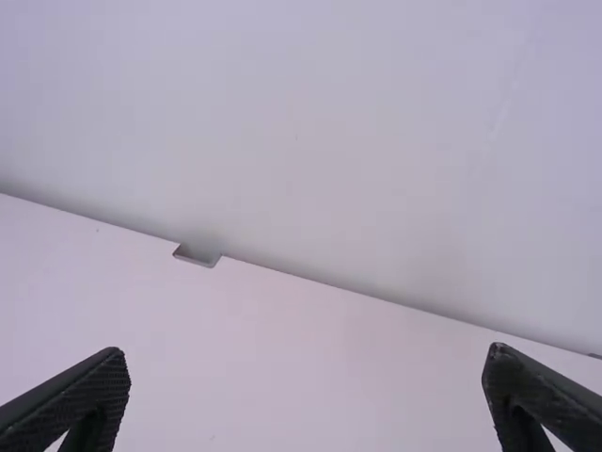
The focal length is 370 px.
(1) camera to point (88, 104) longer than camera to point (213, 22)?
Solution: Yes
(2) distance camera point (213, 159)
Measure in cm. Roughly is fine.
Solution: 49
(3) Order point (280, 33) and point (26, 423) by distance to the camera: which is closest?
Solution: point (26, 423)
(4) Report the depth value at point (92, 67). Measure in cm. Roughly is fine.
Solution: 46
